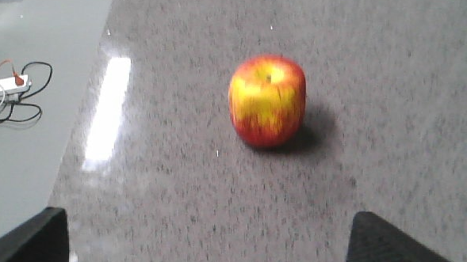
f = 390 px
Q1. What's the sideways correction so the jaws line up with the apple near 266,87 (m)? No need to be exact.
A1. 0.05 m right

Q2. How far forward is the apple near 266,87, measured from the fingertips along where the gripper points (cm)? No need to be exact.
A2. about 21 cm

